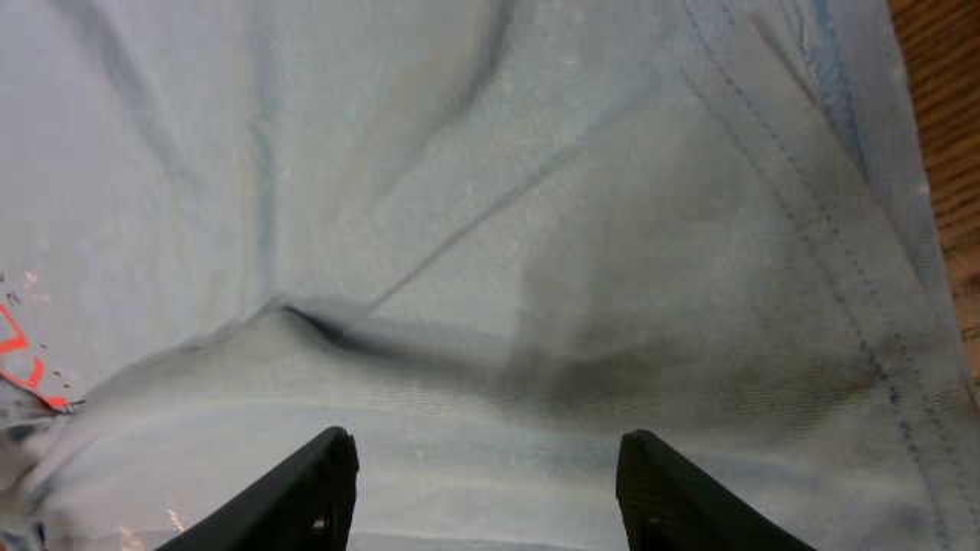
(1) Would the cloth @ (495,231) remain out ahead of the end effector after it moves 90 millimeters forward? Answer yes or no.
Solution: no
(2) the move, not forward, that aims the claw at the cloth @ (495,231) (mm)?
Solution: right by 3 millimeters, up by 20 millimeters
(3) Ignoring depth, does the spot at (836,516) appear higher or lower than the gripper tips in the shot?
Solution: lower
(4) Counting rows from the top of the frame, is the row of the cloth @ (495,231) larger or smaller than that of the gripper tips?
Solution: smaller
